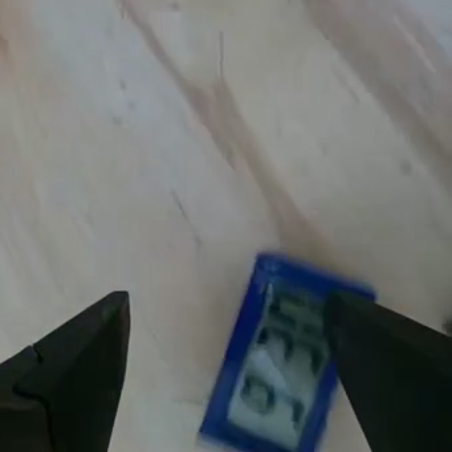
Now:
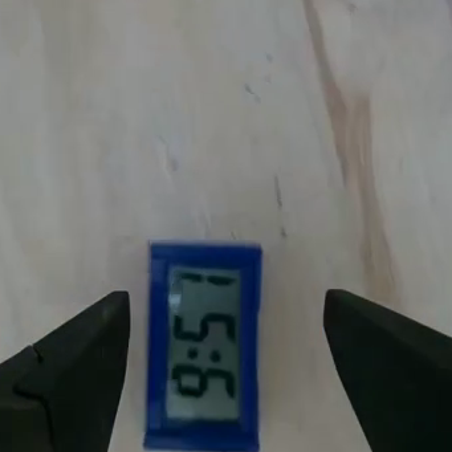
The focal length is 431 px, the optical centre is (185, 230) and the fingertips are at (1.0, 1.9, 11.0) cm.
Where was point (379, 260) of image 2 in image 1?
[294, 226]
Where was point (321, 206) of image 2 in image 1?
[221, 199]
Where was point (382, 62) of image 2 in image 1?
[221, 37]
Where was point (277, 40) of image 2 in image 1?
[124, 67]
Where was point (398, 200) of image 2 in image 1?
[289, 162]
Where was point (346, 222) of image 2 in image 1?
[249, 203]
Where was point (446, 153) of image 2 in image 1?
[317, 94]
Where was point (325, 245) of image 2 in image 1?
[239, 235]
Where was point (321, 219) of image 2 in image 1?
[226, 211]
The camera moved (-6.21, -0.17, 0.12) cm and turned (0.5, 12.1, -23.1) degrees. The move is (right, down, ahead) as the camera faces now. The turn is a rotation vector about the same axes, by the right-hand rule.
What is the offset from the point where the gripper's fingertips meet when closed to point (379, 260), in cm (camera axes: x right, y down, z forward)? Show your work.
Same point in image 1: (294, 226)
Lens distortion: small
With the camera's turn undone = (294, 226) rotated by (-0.5, -12.1, 23.1) degrees = (195, 254)
Disparity in x = 195 - 379 = -184 px
Pixels from centre = 195 - 185 = 10 px
Depth = (focal length · move right - pixels from centre · move ahead) / disparity = (431 · (-6.21) - 10 · 0.12) / (-184) = (-2676.51 - 1.2) / (-184) = -2677.71 / (-184) = 14.6 cm
Right of the camera = (x - centre x) · depth / focal length = (379 - 185) · 14.6 / 431 = 6.6 cm
Down from the camera = (y - centre y) · depth / focal length = (260 - 230) · 14.6 / 431 = 1.0 cm
From the fingertips = (right, down, depth) - fingertips = (6.6, 1.0, 14.6) - (1.0, 1.9, 11.0) = (5.6, -0.9, 3.6) cm
Between the fingers? no
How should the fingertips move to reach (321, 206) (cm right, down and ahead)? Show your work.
Same point in image 1: (221, 199)
Lens distortion: small
With the camera's turn undone = (221, 199) rotated by (-0.5, -12.1, 23.1) degrees = (141, 201)
Disparity in x = 141 - 321 = -180 px
Pixels from centre = 141 - 185 = -44 px
Depth = (focal length · move right - pixels from centre · move ahead) / disparity = (431 · (-6.21) - (-44) · 0.12) / (-180) = (-2676.51 - (-5.28)) / (-180) = -2671.23 / (-180) = 14.8 cm
Right of the camera = (x - centre x) · depth / focal length = (321 - 185) · 14.8 / 431 = 4.7 cm
Down from the camera = (y - centre y) · depth / focal length = (206 - 230) · 14.8 / 431 = -0.8 cm
From the fingertips = (right, down, depth) - fingertips = (4.7, -0.8, 14.8) - (1.0, 1.9, 11.0) = (3.7, -2.7, 3.8) cm
Between the fingers? no
